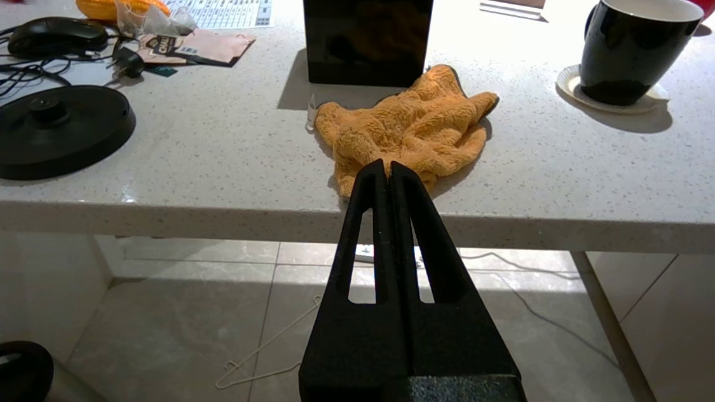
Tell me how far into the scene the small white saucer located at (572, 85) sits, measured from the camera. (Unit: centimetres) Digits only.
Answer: 49.9
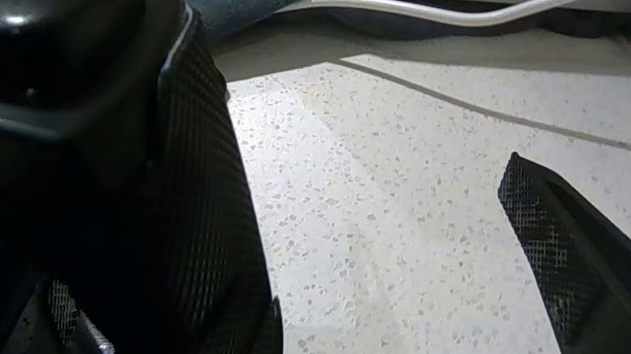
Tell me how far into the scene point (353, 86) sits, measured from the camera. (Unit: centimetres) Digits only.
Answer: 36.7
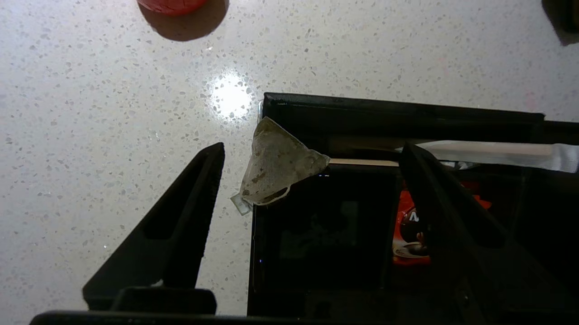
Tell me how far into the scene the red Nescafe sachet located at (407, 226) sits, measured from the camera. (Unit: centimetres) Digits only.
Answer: 20.7
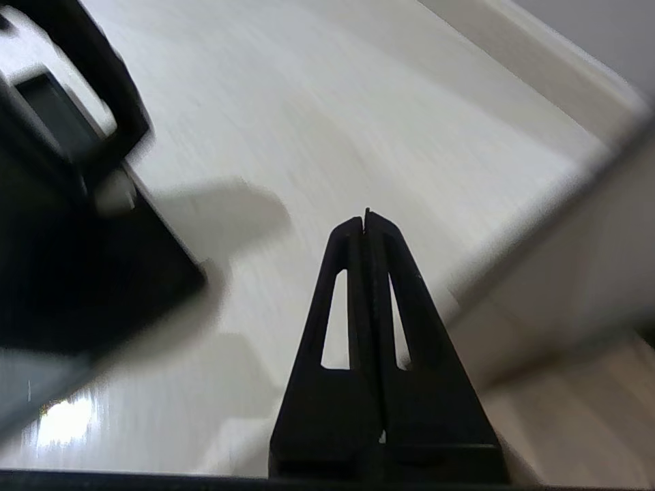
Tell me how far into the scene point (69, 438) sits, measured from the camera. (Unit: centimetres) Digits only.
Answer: 24.1
